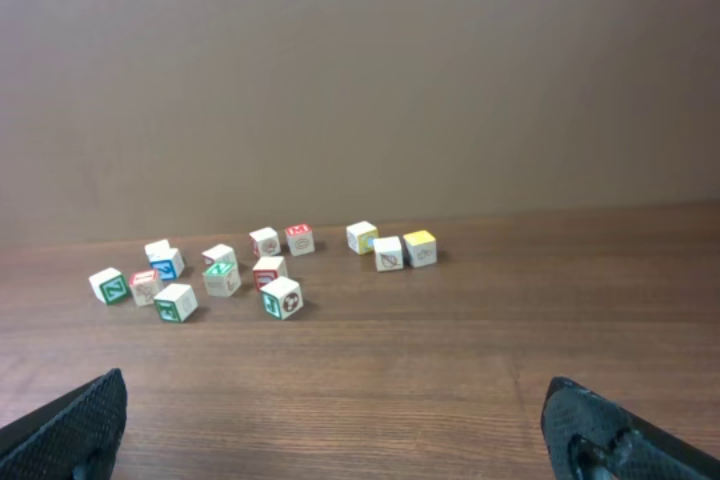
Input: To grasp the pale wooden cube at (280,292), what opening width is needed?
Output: 4.3 cm
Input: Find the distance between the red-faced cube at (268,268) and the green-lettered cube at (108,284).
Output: 20.3 cm
